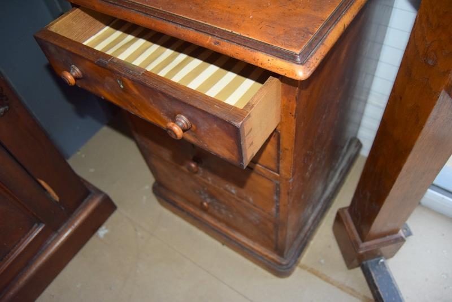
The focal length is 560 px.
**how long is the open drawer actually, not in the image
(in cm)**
37 cm

